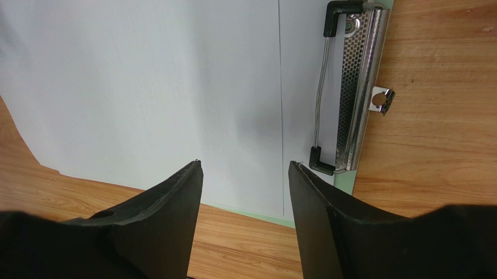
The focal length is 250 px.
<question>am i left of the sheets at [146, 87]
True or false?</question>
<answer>false</answer>
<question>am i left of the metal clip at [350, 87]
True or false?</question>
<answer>true</answer>
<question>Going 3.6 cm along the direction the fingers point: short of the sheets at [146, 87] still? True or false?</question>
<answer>true</answer>
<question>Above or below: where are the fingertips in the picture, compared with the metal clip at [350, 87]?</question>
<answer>below</answer>
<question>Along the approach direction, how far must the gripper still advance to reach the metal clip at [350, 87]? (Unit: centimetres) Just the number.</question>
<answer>2.3</answer>
